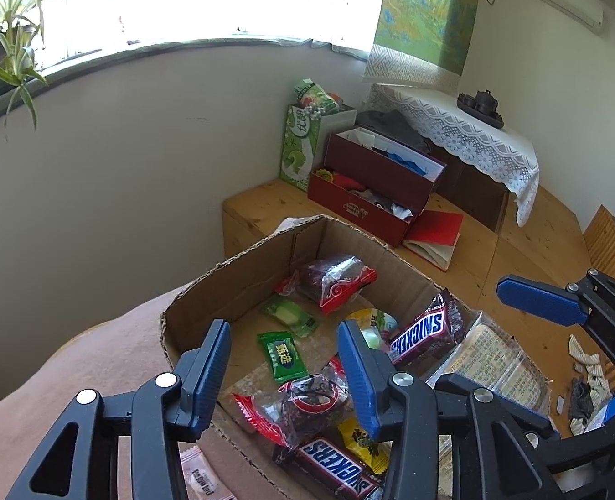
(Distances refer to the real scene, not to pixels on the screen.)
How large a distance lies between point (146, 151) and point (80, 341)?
1.419 feet

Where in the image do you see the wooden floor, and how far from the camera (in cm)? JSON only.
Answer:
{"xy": [514, 243], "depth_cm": 87.5}

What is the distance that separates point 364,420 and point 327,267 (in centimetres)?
14.6

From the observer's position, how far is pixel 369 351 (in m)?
0.10

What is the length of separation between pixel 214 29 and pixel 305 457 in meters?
1.56

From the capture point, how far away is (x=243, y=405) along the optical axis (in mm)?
149

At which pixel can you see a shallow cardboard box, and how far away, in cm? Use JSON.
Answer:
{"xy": [245, 266], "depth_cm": 20.0}

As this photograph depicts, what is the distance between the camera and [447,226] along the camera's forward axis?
2.376 ft

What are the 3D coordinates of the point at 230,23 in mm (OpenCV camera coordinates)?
(-361, -1158, 1037)

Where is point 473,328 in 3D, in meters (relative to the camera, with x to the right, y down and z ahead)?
(0.116, 0.053, 0.163)

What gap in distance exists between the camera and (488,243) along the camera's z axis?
32.54 inches

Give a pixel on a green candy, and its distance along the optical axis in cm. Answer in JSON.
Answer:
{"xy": [281, 355], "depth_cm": 19.8}

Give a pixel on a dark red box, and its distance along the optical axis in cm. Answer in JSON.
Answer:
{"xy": [374, 188], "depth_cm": 73.3}

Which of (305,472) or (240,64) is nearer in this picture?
(305,472)

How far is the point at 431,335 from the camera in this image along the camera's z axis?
0.17 m

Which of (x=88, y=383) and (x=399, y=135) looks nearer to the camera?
(x=88, y=383)

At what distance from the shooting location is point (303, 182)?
821 millimetres

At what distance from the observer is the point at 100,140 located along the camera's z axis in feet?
1.26

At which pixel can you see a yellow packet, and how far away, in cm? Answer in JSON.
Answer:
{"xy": [363, 446], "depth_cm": 14.8}

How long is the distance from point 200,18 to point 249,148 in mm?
907

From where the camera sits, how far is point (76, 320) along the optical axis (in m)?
0.52

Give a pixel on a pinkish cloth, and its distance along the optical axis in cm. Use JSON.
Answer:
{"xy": [117, 361], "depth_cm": 17.2}

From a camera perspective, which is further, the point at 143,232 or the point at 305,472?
the point at 143,232
